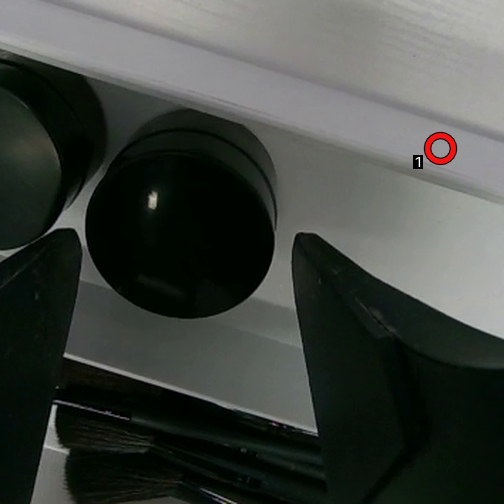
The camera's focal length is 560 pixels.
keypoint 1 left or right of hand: right
